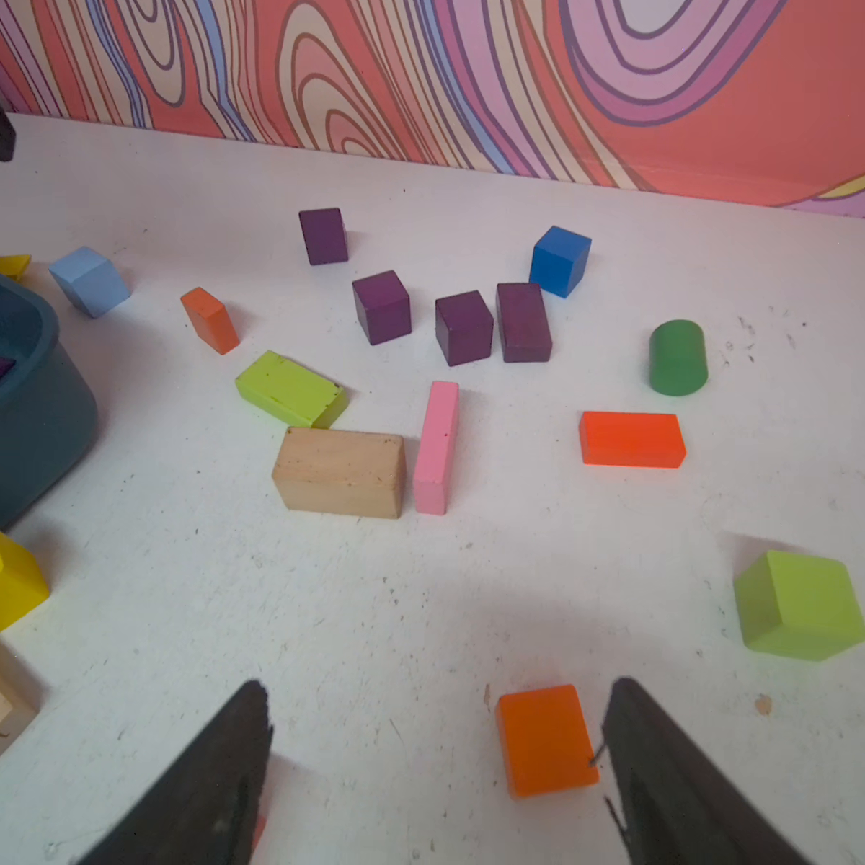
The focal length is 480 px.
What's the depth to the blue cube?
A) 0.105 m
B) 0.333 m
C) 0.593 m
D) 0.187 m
B
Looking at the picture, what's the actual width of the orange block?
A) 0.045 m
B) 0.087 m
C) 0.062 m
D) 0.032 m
D
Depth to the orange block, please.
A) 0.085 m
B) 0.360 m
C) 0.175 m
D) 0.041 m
C
